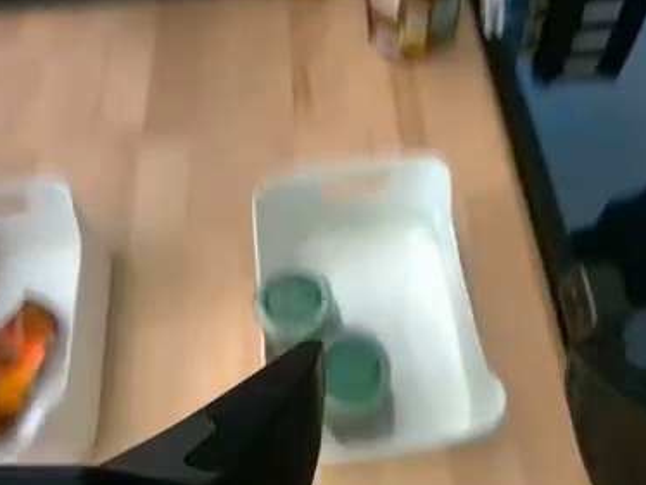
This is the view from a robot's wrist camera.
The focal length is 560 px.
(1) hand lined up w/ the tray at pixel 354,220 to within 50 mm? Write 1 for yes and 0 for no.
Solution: 0
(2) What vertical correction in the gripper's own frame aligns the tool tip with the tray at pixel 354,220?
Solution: Down by 59 mm.
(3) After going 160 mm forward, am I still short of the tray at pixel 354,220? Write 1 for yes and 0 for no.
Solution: 1
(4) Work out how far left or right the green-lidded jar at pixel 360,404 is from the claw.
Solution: Left by 22 mm.
